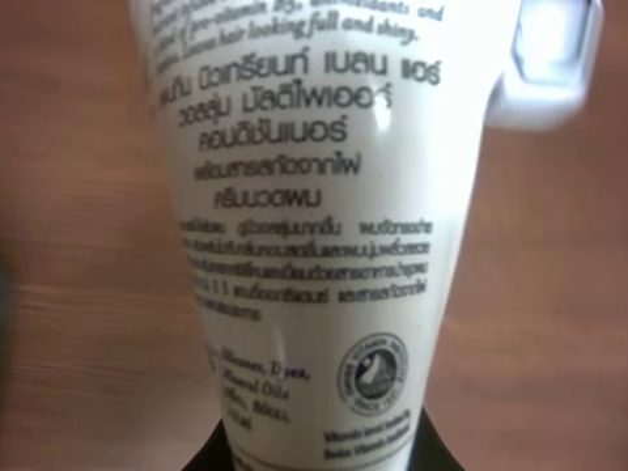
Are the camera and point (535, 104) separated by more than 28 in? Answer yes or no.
no

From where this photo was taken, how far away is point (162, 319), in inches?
16.0

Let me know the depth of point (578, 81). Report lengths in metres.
0.418

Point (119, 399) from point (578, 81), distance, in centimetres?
54.0

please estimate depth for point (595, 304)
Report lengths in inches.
18.6

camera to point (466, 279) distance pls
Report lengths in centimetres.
45.3

